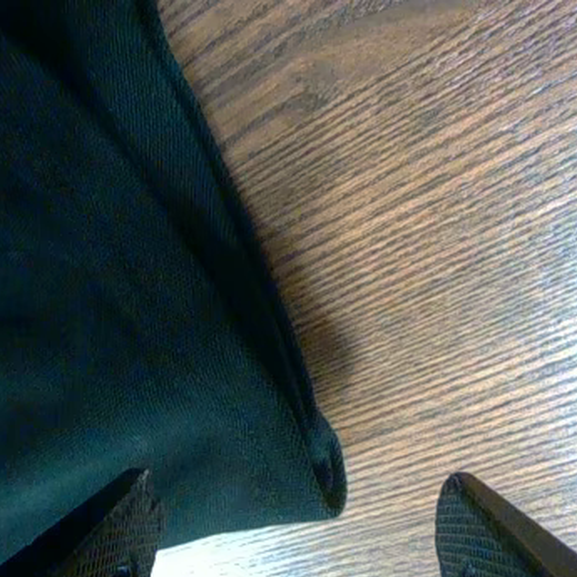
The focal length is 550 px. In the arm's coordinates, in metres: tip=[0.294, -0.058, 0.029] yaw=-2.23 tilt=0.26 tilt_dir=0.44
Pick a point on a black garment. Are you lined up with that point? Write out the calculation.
Black garment: at (30, 343)
Where the gripper would land: (334, 393)
Offset right in the image ≈ -0.084 m
Offset up in the image ≈ 0.004 m
Image right, in the arm's axes = (cos(yaw), sin(yaw)) = (cos(-2.23), sin(-2.23)) = (-0.612, -0.790)
Image up, in the arm's axes = (-sin(yaw), cos(yaw)) = (0.790, -0.612)
Move = offset right × image right + offset up × image up = -0.084 × (-0.612, -0.790) + 0.004 × (0.790, -0.612) = (0.055, 0.064) m
New position = tip + move = (0.294, -0.058) + (0.055, 0.064) = (0.349, 0.006) m
Length of the move = √(0.055² + 0.064²) = 0.084 m
Lined up (within 0.02 m)? 0.084 ≥ 0.02, so no
